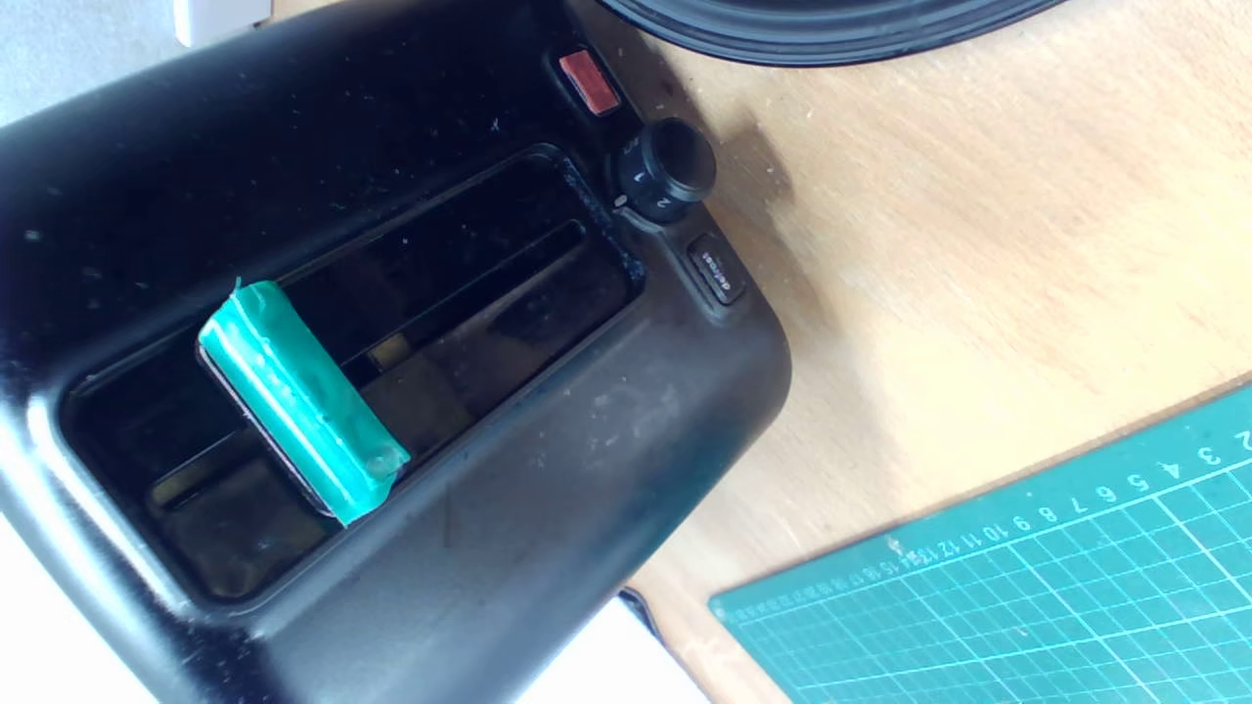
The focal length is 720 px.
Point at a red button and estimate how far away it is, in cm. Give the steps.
Location: (589, 81)
Endpoints: (570, 54), (609, 111)
Size in pixels = sqrt((609 - 570)^2 + (111 - 54)^2) = 69 px
Physical size: about 2.3 cm
Distance = focal length * physical size / size in pixels = 720 * 2.3 / 69 = 24.0 cm
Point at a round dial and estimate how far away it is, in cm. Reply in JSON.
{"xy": [670, 170], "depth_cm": 23.5}
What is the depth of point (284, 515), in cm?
16.9
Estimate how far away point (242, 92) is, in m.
0.19
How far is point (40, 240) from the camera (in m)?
0.16
